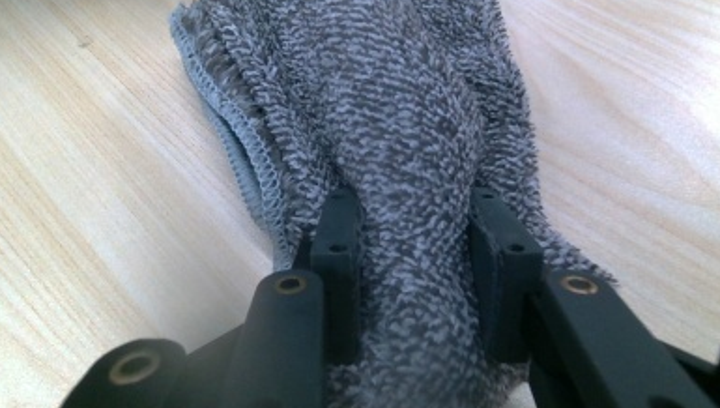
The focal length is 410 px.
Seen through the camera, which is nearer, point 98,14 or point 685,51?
point 685,51

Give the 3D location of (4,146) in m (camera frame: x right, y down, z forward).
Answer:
(-0.121, -0.020, 0.142)

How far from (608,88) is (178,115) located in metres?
0.147

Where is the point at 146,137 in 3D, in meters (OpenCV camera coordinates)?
(-0.072, -0.022, 0.139)

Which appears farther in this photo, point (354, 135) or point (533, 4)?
point (533, 4)

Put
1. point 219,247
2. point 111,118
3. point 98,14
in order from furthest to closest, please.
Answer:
point 98,14
point 111,118
point 219,247

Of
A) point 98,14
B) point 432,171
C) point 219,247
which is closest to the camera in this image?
point 432,171

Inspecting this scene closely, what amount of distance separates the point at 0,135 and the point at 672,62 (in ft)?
0.767

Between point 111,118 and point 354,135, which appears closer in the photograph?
point 354,135

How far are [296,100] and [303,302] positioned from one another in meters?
0.058

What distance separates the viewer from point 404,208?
8.7 centimetres

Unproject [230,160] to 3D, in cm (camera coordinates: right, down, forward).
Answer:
(-4.0, -1.4, 12.8)

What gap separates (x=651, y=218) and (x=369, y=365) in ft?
0.312

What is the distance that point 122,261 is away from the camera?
4.81 inches

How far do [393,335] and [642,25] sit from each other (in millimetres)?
147

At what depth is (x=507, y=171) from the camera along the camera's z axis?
0.329ft

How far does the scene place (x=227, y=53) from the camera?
0.113 m

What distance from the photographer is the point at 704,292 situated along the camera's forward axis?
0.106 metres

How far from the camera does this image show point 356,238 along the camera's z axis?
0.259 feet

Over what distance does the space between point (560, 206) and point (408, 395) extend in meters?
0.072

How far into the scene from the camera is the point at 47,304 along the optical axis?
11.9 centimetres

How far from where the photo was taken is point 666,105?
0.128 m

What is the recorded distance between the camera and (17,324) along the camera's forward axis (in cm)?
11.7
